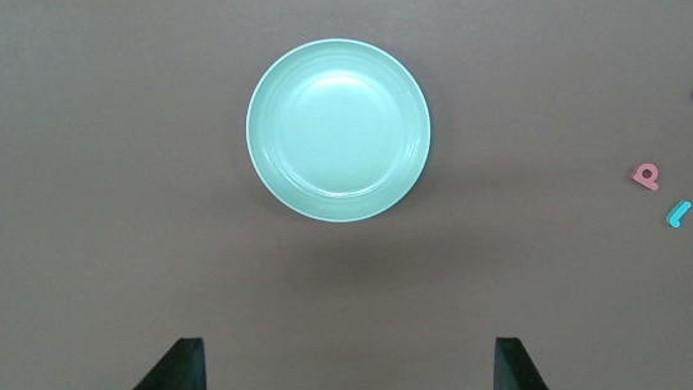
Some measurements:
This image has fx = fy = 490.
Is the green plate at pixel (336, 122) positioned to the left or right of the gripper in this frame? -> left
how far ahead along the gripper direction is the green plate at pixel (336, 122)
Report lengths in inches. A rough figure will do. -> 15 in
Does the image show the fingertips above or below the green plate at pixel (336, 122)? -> below
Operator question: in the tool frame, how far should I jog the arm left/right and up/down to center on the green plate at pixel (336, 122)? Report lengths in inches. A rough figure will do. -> left by 2 in / up by 3 in
